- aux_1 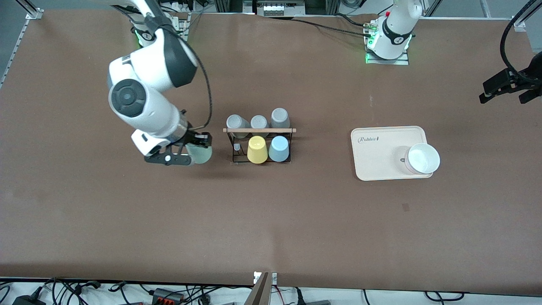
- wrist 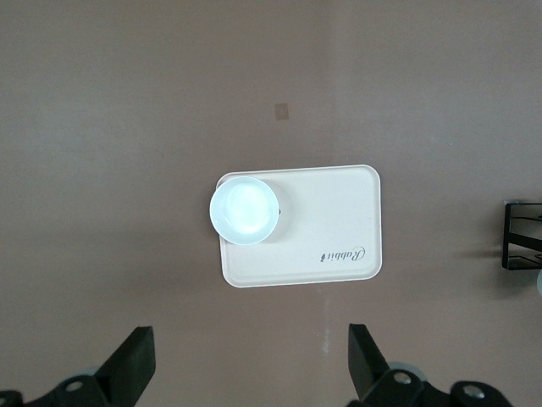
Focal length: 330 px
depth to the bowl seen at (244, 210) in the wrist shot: 604 mm
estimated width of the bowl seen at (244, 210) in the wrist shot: 121 mm
